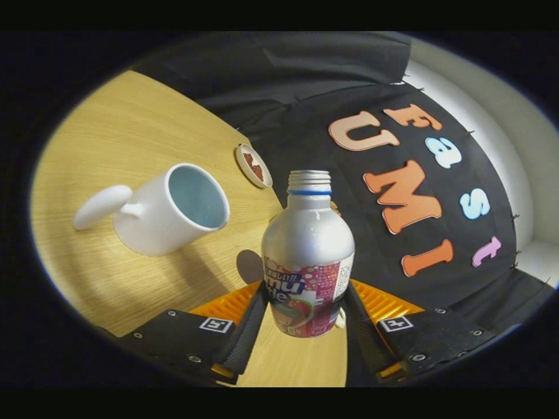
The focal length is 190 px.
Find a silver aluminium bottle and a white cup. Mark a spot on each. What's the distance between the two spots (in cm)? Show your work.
Silver aluminium bottle: at (307, 245), depth ≈ 10.6 cm
White cup: at (170, 210), depth ≈ 11.2 cm
Difference in the image plane ≈ 10.1 cm
Depth difference = 11.2 - 10.6 = 0.6 cm
Straight-line distance = √(difference in the image plane² + depth difference²) = √(10.1² + 0.6²) = 10.1 cm
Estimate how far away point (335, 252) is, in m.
0.11
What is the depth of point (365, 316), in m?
0.09
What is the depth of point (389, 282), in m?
0.72
